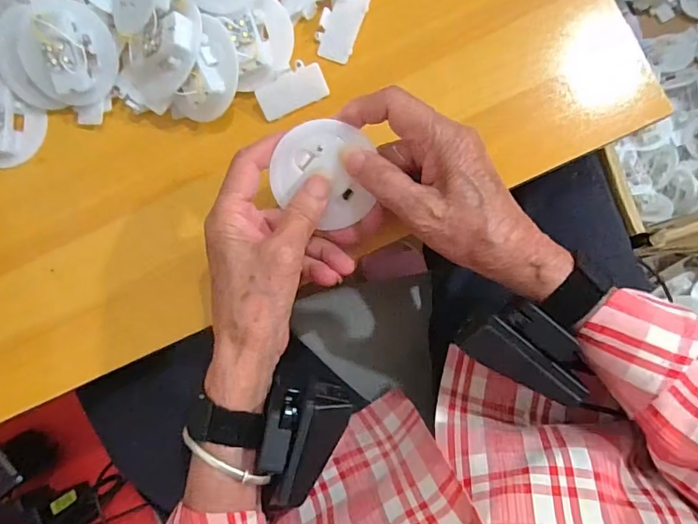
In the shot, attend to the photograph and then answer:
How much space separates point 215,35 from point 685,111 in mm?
715

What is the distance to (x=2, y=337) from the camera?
1.189 ft

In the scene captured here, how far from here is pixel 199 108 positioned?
0.324m

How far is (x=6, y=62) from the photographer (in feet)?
1.141

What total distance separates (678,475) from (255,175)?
27.7 cm

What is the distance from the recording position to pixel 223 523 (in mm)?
254

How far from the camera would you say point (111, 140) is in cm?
35.6

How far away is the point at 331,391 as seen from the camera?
266 millimetres

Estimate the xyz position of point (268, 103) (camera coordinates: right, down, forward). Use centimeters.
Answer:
(-5.6, -11.0, 33.5)

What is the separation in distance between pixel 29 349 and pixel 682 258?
2.287 feet

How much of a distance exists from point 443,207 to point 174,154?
204 millimetres

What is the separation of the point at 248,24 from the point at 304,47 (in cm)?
4.0

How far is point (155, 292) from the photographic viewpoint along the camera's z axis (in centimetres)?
34.7

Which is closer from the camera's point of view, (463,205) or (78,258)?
(463,205)

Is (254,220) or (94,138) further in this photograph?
(94,138)

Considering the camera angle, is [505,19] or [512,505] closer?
[512,505]

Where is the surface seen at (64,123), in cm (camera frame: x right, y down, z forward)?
(-21.4, -10.5, 36.3)

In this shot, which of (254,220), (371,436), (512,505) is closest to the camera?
(512,505)

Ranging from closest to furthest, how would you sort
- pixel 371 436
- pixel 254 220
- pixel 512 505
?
1. pixel 512 505
2. pixel 254 220
3. pixel 371 436

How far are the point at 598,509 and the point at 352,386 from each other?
0.773ft

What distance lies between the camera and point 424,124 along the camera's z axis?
0.256m

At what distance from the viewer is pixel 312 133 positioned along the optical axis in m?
0.282

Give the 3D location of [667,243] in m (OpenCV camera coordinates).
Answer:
(0.319, -0.019, 0.487)
